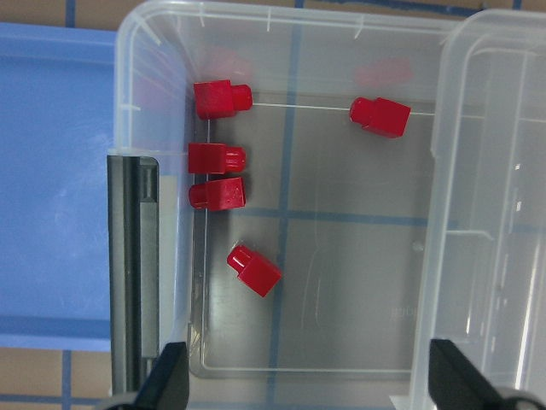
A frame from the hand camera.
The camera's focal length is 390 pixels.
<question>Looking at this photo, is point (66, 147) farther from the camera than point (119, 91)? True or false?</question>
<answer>true</answer>
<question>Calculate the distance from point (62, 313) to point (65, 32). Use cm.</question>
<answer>30.3</answer>
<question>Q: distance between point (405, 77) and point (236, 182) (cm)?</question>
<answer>19.3</answer>
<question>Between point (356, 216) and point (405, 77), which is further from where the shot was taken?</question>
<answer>point (356, 216)</answer>
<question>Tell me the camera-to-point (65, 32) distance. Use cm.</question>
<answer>39.5</answer>
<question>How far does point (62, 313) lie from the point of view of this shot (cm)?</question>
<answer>44.8</answer>
